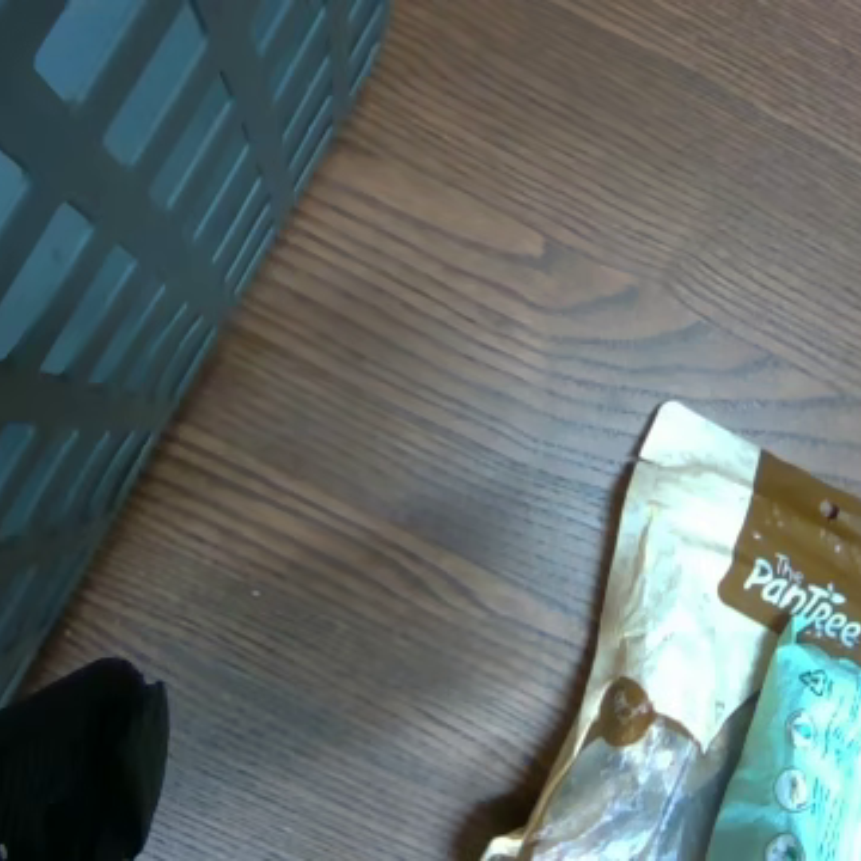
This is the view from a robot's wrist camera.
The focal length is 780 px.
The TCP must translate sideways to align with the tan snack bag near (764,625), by eighty-four millimetres right.
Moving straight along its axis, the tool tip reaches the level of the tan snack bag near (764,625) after one hundred forty-eight millimetres.
